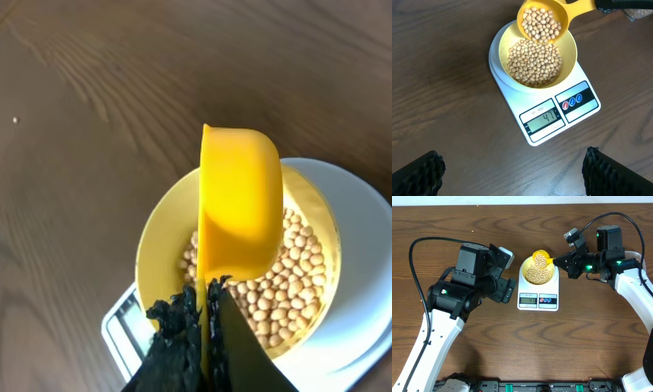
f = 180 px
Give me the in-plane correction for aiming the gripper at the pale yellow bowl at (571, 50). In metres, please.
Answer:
0.091 meters to the right, then 0.018 meters up.
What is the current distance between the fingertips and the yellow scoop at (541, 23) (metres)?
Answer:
0.189 meters.
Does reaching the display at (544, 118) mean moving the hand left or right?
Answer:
Right.
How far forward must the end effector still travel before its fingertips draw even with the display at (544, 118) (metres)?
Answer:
0.194 meters.
